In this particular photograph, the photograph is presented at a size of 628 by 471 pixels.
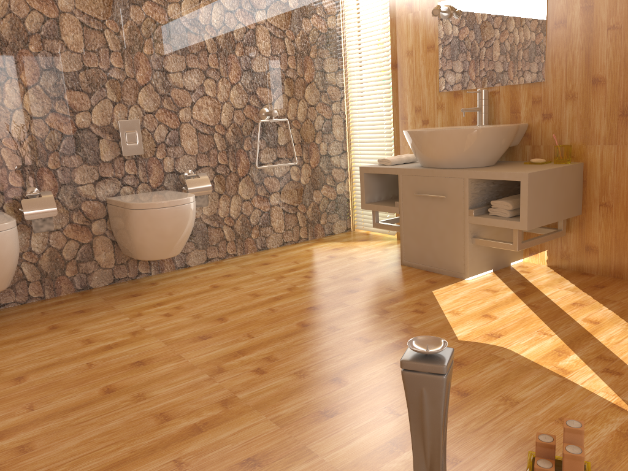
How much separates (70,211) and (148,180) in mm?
469

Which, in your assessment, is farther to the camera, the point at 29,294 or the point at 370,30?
the point at 370,30

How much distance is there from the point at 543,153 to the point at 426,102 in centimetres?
87

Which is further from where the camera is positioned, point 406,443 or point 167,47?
point 167,47

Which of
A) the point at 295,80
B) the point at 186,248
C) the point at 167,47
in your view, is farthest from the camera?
the point at 295,80

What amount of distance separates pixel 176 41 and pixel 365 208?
150cm

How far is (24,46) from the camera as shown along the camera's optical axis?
274cm

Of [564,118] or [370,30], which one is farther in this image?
[370,30]

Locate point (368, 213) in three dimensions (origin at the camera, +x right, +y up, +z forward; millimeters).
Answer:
(410, 169, 4109)

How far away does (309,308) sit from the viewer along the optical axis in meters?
2.56

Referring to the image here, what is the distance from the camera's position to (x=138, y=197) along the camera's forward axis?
2.98m

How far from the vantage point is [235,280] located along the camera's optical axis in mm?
3103

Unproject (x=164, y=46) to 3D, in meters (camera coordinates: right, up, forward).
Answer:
(-0.87, 1.10, 3.17)

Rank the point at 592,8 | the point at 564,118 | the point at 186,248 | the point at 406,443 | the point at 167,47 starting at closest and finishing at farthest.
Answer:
the point at 406,443 < the point at 592,8 < the point at 564,118 < the point at 167,47 < the point at 186,248

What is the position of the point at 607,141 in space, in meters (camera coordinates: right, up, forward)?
(1.42, 0.46, 2.63)

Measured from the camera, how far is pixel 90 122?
9.75 ft

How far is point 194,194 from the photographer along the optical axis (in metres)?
3.23

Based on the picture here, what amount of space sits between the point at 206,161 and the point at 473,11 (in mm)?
1803

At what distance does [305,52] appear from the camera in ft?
12.3

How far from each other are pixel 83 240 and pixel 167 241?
20.9 inches

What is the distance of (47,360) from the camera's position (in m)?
2.16

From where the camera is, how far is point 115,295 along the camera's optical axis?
9.71 feet

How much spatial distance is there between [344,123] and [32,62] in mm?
2098
